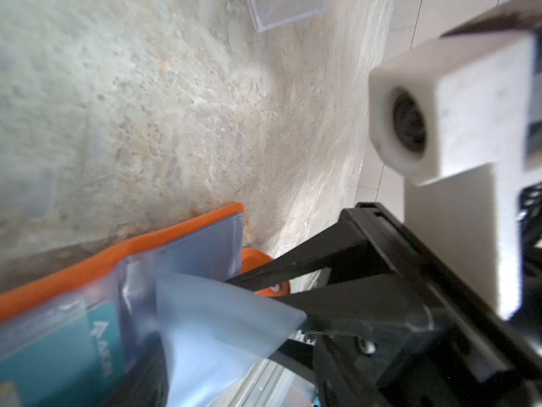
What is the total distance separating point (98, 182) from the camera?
6.1 cm

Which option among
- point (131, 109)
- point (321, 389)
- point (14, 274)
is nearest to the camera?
point (14, 274)

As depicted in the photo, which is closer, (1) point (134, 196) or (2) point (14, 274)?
(2) point (14, 274)

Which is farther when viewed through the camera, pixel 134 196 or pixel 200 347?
pixel 200 347

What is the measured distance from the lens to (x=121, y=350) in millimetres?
63

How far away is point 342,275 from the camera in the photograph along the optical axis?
12.2 centimetres

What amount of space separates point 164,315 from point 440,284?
0.358 ft

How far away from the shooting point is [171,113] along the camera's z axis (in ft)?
0.261

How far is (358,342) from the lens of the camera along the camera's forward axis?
9.6cm

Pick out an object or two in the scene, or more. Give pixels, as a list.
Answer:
- clear rack (283,10)

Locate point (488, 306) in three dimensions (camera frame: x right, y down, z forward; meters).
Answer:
(0.077, 0.034, 0.089)

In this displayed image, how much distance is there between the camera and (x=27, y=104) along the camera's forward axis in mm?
45

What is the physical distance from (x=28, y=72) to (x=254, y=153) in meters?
0.101

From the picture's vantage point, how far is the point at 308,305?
9.2cm

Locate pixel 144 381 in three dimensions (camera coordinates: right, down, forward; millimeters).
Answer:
(-40, 52, 64)

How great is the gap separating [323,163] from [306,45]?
0.417 feet

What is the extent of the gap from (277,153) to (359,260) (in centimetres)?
8.4

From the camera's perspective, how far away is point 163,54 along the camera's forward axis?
7.3 centimetres
